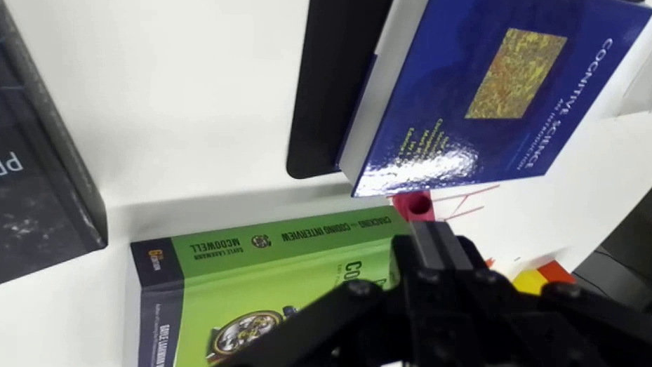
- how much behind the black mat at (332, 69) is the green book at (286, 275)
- 5.9 cm
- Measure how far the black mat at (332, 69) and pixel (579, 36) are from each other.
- 21.0 cm
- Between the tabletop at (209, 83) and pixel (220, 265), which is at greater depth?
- pixel (220, 265)
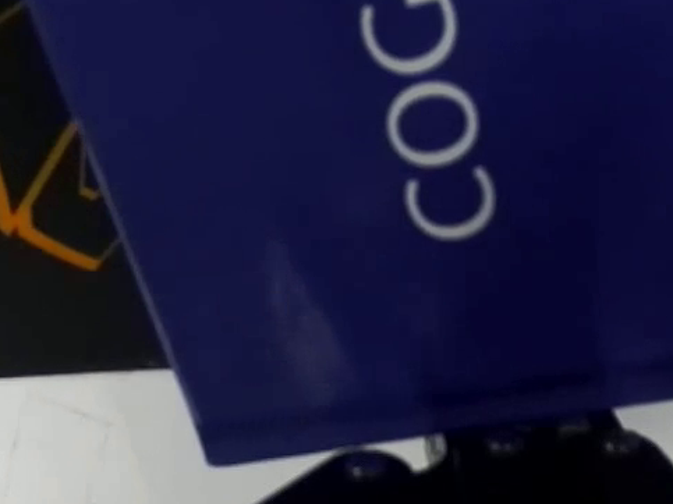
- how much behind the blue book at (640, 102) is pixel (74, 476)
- 9.2 cm
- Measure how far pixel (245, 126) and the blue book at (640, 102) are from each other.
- 4.5 cm
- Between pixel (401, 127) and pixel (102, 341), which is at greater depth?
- pixel (102, 341)
